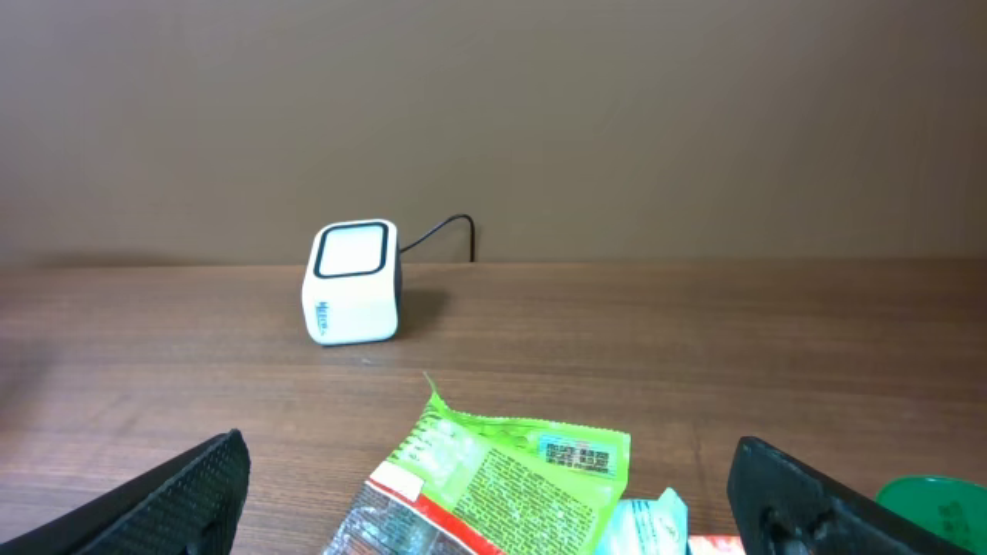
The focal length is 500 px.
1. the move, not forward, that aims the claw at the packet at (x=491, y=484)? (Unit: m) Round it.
Jog 0.00 m to the right and 0.13 m down.
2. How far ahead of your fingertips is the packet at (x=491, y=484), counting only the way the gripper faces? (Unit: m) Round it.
0.11 m from the fingertips.
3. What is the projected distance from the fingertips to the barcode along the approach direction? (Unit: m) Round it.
About 0.12 m, forward only.
